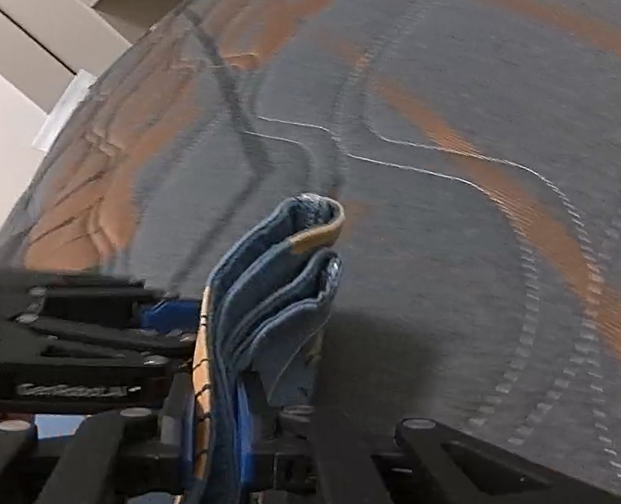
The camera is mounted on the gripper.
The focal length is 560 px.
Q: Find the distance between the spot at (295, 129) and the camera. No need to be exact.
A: Approx. 42 cm.
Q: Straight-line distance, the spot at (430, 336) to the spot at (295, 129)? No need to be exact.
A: Approx. 24 cm.
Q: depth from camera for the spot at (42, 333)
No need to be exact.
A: Approx. 20 cm.
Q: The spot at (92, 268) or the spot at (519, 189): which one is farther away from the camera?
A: The spot at (92, 268).
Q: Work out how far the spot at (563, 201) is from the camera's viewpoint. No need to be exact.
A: Approx. 22 cm.
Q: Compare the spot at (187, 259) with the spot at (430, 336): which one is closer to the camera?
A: The spot at (430, 336).
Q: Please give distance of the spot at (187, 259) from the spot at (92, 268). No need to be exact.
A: Approx. 18 cm.
